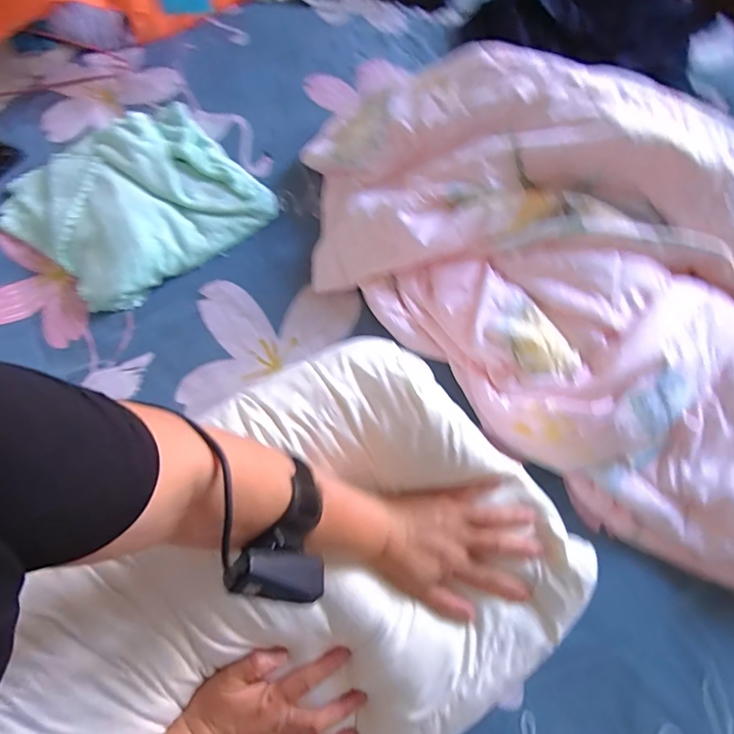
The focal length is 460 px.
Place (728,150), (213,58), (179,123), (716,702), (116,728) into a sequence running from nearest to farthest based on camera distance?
(116,728), (716,702), (728,150), (179,123), (213,58)

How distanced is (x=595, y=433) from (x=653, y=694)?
0.873 ft

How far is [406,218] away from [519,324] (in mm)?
198

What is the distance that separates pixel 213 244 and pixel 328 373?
35.4 cm

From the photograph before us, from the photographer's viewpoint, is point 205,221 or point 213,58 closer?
point 205,221

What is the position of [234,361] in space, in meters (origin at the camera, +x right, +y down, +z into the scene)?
(-0.188, -0.007, 0.644)

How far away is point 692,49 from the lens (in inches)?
30.64

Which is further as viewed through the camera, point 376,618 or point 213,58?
point 213,58

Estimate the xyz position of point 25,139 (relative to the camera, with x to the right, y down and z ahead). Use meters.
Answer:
(-0.595, -0.397, 0.785)

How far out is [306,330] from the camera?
0.658m

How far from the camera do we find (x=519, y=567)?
431 millimetres

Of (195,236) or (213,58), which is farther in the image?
(213,58)

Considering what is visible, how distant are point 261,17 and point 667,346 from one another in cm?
96.0

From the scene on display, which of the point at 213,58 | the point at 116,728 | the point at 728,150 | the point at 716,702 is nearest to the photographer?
the point at 116,728

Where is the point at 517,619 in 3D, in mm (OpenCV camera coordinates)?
(139, 233, 425)

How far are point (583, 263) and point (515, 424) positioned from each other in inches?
8.83

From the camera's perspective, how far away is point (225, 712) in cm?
39.3

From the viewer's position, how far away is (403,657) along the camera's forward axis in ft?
1.332

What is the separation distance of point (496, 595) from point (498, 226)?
0.432 metres

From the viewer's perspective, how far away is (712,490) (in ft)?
1.649

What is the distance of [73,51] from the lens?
831mm

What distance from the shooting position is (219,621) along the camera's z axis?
0.413 meters

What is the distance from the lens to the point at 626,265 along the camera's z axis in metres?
0.562
